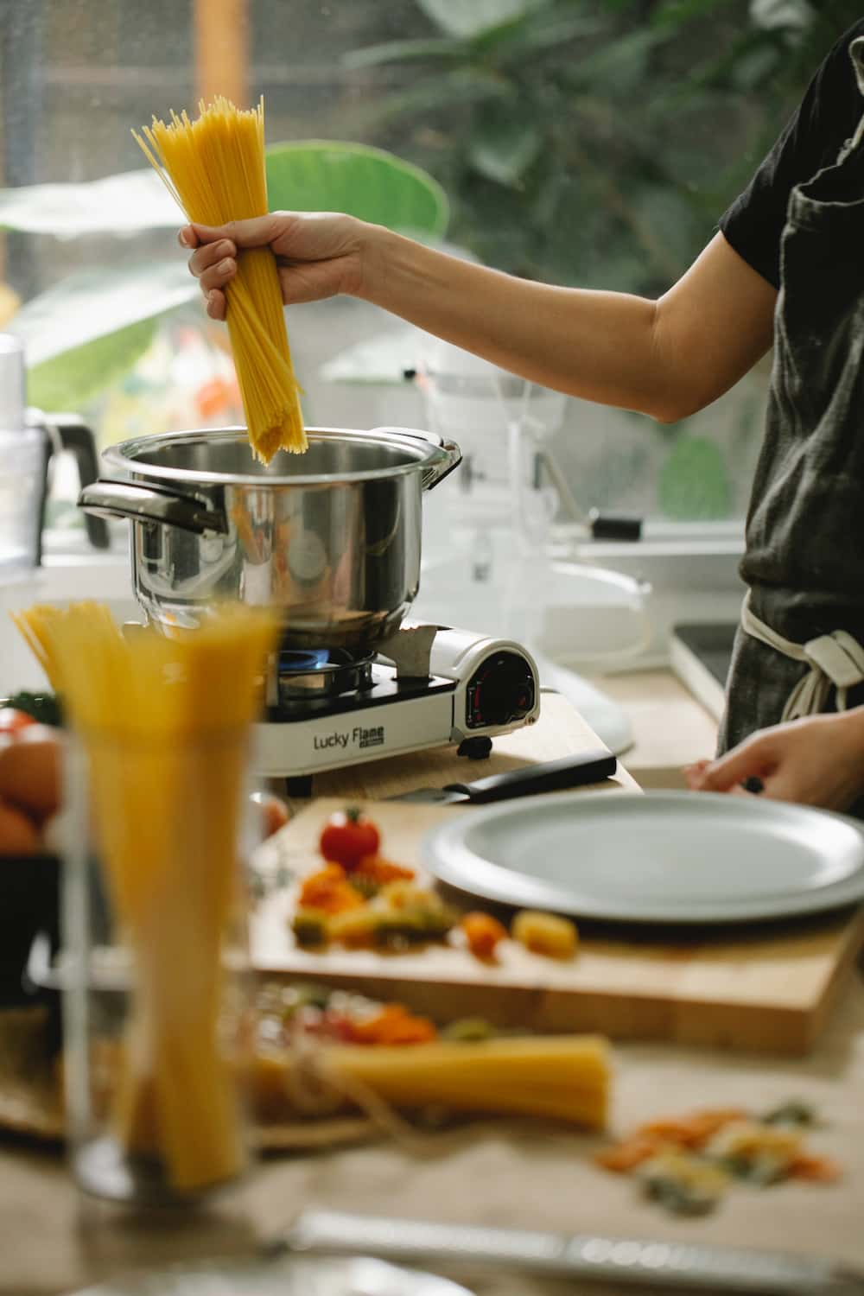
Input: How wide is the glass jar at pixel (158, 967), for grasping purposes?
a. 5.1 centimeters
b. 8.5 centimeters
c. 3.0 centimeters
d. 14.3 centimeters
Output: b.
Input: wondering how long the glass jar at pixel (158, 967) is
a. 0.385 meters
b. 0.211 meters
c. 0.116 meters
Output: b.
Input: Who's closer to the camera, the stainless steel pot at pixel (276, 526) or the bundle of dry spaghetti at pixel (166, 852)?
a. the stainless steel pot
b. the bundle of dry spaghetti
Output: b.
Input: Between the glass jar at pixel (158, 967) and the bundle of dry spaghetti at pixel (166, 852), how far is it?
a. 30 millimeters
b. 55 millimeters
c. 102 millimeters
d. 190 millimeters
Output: b.
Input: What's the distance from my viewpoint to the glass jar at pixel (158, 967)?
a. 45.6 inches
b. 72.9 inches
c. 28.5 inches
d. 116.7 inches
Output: a.
